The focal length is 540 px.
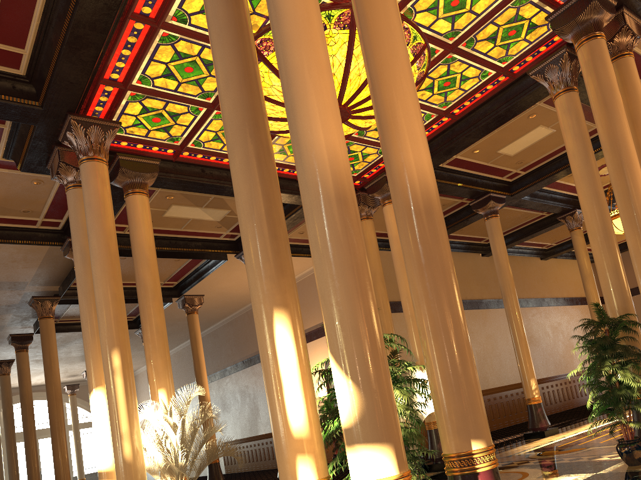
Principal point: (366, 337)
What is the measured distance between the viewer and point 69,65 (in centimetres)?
629

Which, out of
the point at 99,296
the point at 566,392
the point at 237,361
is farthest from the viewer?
the point at 237,361

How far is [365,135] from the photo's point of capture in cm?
979

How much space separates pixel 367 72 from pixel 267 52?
10.9ft

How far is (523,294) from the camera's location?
66.3 ft

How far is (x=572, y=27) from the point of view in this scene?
22.8ft

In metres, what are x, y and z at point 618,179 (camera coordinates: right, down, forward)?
(3.09, -1.93, 6.64)

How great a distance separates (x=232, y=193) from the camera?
10.4 m

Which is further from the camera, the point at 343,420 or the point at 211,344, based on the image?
the point at 211,344

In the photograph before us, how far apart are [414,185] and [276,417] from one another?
1908mm

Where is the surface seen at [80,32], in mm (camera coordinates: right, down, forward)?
(-3084, -3276, 5844)

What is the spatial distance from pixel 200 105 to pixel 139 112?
875 mm

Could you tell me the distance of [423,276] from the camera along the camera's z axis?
3829 millimetres

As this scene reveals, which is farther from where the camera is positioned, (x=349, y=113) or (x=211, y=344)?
(x=211, y=344)

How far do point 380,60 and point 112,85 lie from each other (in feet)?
15.6

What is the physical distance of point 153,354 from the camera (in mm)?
8094

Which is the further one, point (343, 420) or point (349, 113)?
point (349, 113)

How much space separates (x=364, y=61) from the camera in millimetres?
4199

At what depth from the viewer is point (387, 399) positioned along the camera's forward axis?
126 inches

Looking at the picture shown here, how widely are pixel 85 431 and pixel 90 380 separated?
26.5 metres

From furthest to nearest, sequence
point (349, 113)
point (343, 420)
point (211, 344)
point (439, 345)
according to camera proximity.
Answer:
point (211, 344) → point (349, 113) → point (439, 345) → point (343, 420)

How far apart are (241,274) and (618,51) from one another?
12129mm

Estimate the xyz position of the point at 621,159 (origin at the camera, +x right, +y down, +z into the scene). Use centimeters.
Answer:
(311, -216, 662)
